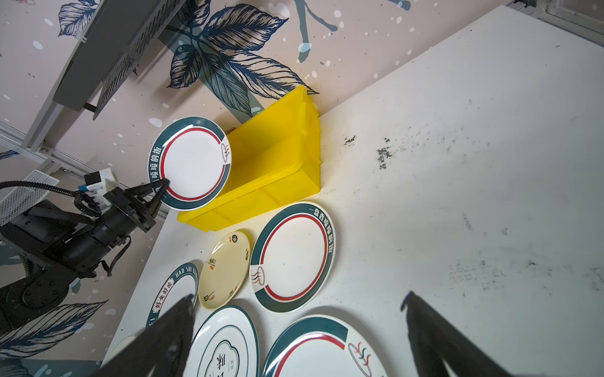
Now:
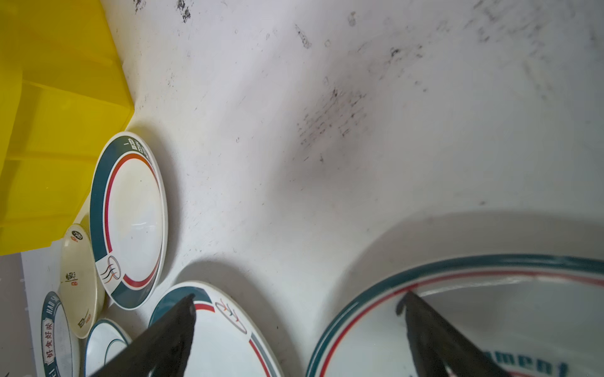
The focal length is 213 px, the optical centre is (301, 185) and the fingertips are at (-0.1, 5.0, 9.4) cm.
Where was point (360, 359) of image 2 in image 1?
out of view
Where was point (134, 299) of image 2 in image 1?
[272, 306]
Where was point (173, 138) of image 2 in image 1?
[345, 223]
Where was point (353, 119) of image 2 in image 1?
[494, 284]
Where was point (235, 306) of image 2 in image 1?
[373, 353]
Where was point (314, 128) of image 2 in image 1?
[463, 274]
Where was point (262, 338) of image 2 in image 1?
out of view
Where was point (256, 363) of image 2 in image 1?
out of view
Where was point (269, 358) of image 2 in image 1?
out of view
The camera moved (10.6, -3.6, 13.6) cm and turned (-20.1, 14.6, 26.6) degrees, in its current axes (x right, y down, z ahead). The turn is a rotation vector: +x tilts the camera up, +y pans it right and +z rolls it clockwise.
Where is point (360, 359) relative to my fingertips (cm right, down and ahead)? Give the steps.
In image 1: out of view, so can't triangulate
Depth by eye ~ 12.2 cm
Right of the camera ~ 3.4 cm
Down from the camera ~ 9.4 cm
From the fingertips = (right, down, depth) - fingertips = (3.4, 9.4, 12.2) - (-0.1, 5.0, 9.4) = (3.5, 4.4, 2.8) cm
Between the fingers? no
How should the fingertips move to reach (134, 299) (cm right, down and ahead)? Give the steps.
In image 1: (272, 306)
Lens distortion: small
Without the rotation = (272, 306) rotated by (20.1, -14.6, -26.6) degrees = (260, 237)
Disparity in x = 260 - 134 = 126 px
Pixels from centre = 260 - 301 = -41 px
Depth = (focal length * move right - pixels from centre * move ahead) / disparity = (213 * 10.6 - (-41) * 13.6) / 126 = (2257.8 - (-557.6)) / 126 = 2815.4 / 126 = 22.3 cm
Right of the camera ~ -17.6 cm
Down from the camera ~ 11.2 cm
From the fingertips = (right, down, depth) - fingertips = (-17.6, 11.2, 22.3) - (-0.1, 5.0, 9.4) = (-17.5, 6.2, 12.9) cm
Between the fingers? no
